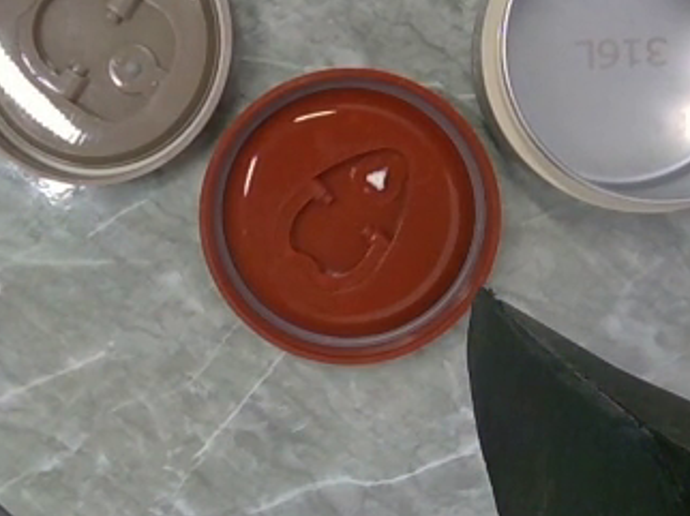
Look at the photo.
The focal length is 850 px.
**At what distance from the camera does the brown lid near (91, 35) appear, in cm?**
33.3 centimetres

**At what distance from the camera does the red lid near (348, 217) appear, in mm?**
344 millimetres

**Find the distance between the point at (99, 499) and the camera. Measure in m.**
0.369 metres

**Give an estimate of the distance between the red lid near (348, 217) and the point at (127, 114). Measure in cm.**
10.0 centimetres

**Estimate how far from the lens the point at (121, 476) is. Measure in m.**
0.367 metres

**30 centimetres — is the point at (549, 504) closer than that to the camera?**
yes

